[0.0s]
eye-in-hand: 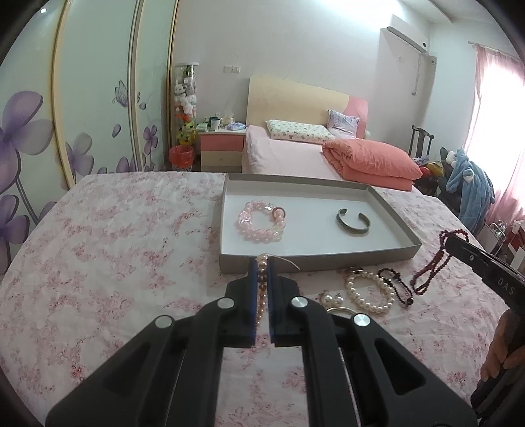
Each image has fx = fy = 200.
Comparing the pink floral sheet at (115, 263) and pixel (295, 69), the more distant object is pixel (295, 69).
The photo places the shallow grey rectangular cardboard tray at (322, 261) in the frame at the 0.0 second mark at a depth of 0.23 meters.
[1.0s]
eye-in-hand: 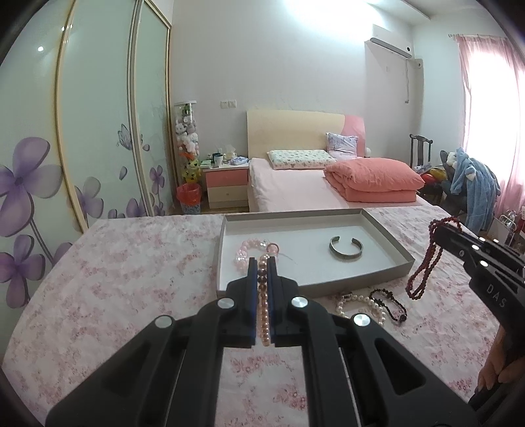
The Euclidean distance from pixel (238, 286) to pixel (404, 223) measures 0.53 meters.
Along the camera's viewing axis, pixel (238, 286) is 0.09 meters out.
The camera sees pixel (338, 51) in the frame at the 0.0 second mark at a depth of 1.64 meters.
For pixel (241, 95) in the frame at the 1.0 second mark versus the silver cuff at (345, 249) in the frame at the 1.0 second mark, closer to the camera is the silver cuff at (345, 249) in the frame at the 1.0 second mark.
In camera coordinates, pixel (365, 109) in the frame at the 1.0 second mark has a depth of 2.12 meters.
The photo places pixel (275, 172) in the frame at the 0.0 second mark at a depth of 1.21 meters.
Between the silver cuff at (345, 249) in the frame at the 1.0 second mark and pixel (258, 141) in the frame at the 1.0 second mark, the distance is 1.98 meters.
